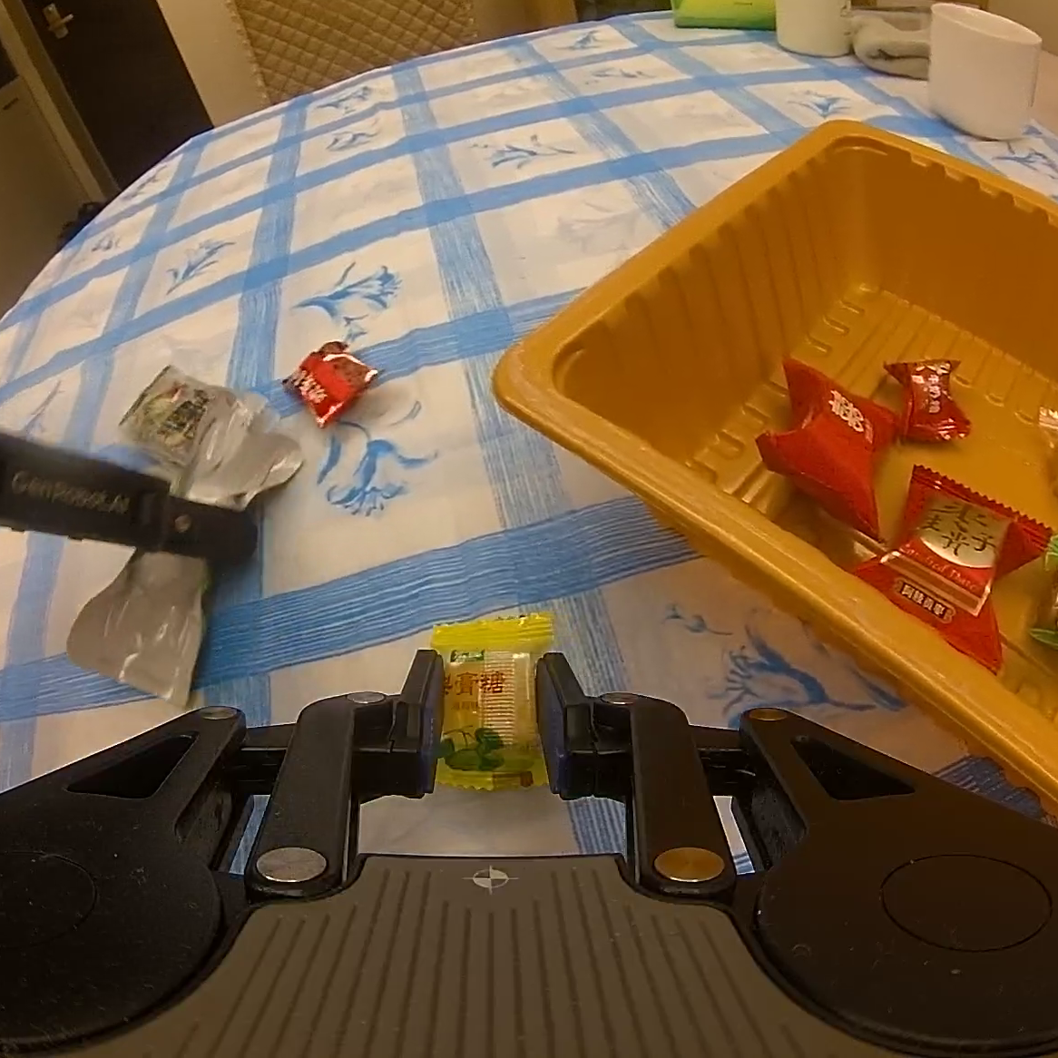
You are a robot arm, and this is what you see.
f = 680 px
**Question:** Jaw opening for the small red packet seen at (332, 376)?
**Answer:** 1.1in.

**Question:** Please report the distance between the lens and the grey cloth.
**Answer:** 14.9in.

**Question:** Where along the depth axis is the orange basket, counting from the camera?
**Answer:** 9.5in.

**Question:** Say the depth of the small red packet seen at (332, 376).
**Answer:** 10.6in.

